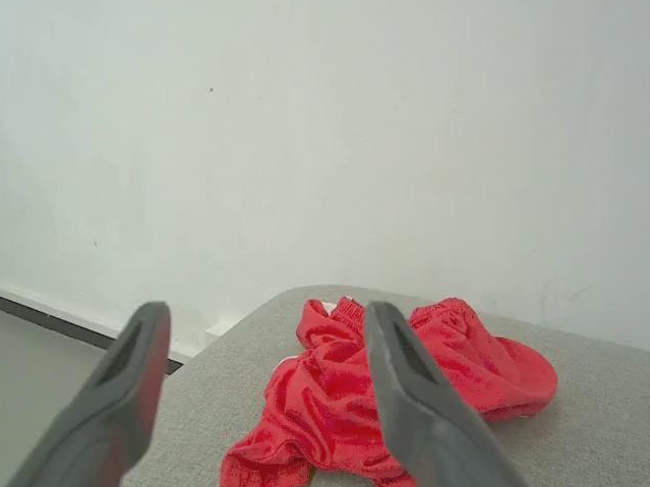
Q: distance from camera to the point at (338,241)?
A: 76.4 cm.
Q: The point at (500,252): less than 30 cm from camera? Reply YES or NO.
A: NO.
Q: Which one is more distant from the lens: the point at (175,479) or the point at (152,120)?
A: The point at (152,120).
Q: Which is nearer to us in this shot, the point at (234,330) or the point at (328,125)?
A: The point at (234,330).
